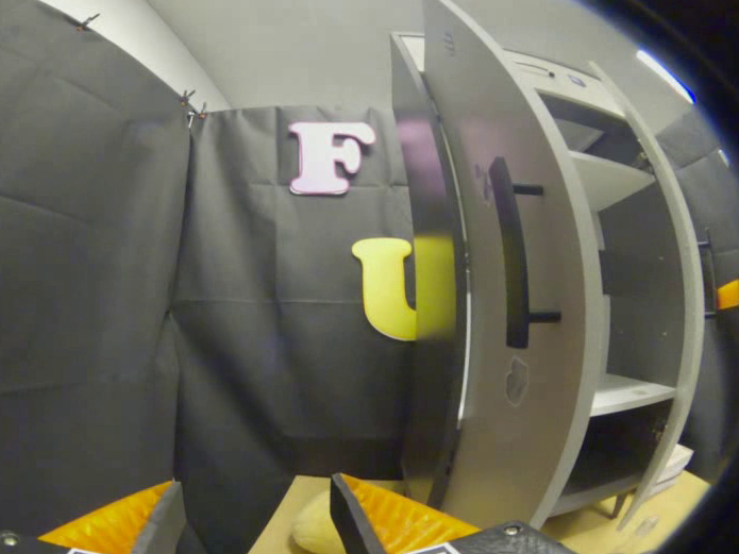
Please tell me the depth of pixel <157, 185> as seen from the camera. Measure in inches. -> 33.3 inches.
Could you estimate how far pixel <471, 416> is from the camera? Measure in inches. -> 15.3 inches.
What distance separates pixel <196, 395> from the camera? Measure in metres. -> 0.821 metres.
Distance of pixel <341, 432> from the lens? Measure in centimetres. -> 87.9 centimetres.
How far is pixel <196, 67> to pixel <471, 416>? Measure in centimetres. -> 318.4 centimetres.
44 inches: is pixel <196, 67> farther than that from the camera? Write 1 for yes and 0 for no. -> 1
